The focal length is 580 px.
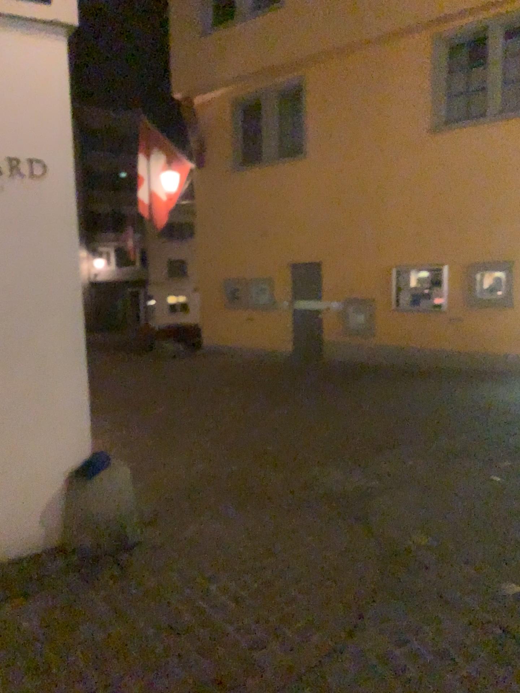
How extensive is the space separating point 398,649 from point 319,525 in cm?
129

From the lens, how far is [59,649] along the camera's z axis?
8.36 feet

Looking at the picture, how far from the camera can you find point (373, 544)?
3.53 metres

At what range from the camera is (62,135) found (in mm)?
3344

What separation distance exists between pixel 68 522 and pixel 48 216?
1.83 meters

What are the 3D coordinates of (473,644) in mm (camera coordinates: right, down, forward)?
(937, 1331, 2537)

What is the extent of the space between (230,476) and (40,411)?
168 centimetres

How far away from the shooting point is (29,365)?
133 inches

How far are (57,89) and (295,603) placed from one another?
10.1 ft

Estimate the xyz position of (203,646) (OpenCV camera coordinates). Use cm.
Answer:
(-24, 135, 256)

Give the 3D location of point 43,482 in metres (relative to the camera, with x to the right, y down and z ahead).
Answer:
(-1.29, 0.85, 3.48)

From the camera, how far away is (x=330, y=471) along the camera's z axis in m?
4.69

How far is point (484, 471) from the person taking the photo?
15.1ft

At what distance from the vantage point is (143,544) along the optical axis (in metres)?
3.46

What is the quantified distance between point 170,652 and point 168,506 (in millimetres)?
1514

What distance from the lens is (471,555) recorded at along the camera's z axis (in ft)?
11.0

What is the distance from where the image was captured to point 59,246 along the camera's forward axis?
3.41 m
